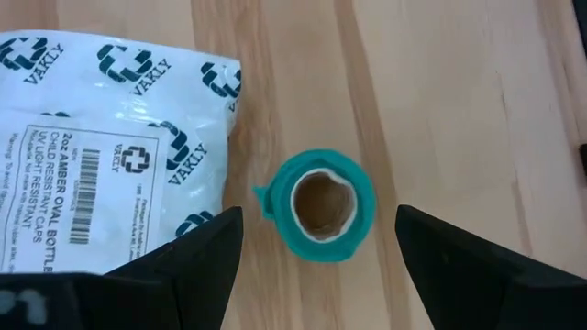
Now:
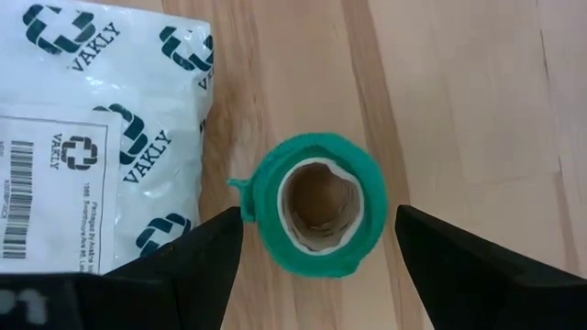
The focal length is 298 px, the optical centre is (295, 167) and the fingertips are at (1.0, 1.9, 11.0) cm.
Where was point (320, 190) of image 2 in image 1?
[321, 196]
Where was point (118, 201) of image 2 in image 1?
[164, 199]
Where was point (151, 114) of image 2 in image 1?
[192, 130]
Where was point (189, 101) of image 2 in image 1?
[222, 121]
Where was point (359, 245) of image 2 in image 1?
[354, 234]
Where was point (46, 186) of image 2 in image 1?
[107, 185]
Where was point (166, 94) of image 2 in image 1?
[204, 115]
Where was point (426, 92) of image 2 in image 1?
[410, 119]
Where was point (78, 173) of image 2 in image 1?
[133, 176]
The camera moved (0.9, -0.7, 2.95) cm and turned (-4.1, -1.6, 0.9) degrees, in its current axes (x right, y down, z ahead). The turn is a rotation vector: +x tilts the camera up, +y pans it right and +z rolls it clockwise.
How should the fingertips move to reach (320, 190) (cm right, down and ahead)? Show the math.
Same point in image 1: (321, 196)
Lens distortion: small
Without the rotation = (321, 196) rotated by (4.1, 1.6, -0.9) degrees = (330, 174)
Shift in y = 174 − 190 = -16 px
Pixels from centre = 174 − 167 = 7 px
Depth = (focal length × move down − pixels from centre × move ahead) ÷ shift = (298 × (-0.7) − 7 × 2.95) ÷ (-16) = (-208.6 − 20.65) ÷ (-16) = -229.25 ÷ (-16) = 14.3 cm
Right of the camera = (x − centre x) × depth ÷ focal length = (320 − 295) × 14.3 ÷ 298 = 1.2 cm
Down from the camera = (y − centre y) × depth ÷ focal length = (190 − 167) × 14.3 ÷ 298 = 1.1 cm
Offset = (right, down, depth) − fingertips = (1.2, 1.1, 14.3) − (1.0, 1.9, 11.0) = (0.2, -0.8, 3.3) cm
Would the fingertips close on that exact spot? no
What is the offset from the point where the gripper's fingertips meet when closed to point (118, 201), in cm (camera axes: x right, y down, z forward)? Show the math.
Same point in image 1: (164, 199)
Lens distortion: small
Without the rotation = (164, 199) rotated by (4.1, 1.6, -0.9) degrees = (175, 179)
Shift in x = 175 − 118 = 57 px
Pixels from centre = 175 − 295 = -120 px
Depth = (focal length × move right − pixels from centre × move ahead) ÷ shift = (298 × 0.9 − (-120) × 2.95) ÷ 57 = (268.2 − (-354)) ÷ 57 = 622.2 ÷ 57 = 10.9 cm
Right of the camera = (x − centre x) × depth ÷ focal length = (118 − 295) × 10.9 ÷ 298 = -6.5 cm
Down from the camera = (y − centre y) × depth ÷ focal length = (201 − 167) × 10.9 ÷ 298 = 1.2 cm
Offset = (right, down, depth) − fingertips = (-6.5, 1.2, 10.9) − (1.0, 1.9, 11.0) = (-7.5, -0.7, -0.1) cm
Would the fingertips close on that exact spot? no
